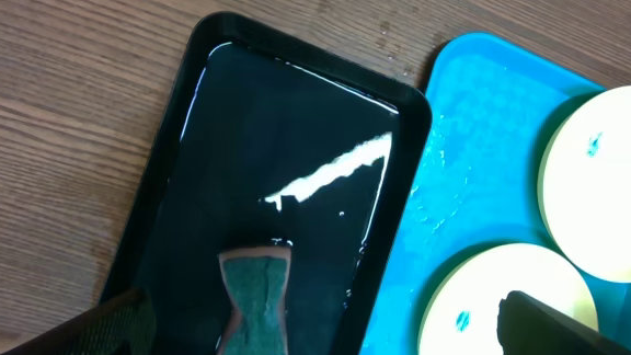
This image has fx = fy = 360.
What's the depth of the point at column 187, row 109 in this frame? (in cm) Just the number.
27.6
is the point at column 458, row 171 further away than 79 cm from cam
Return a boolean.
false
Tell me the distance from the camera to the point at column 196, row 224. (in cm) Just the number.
28.0
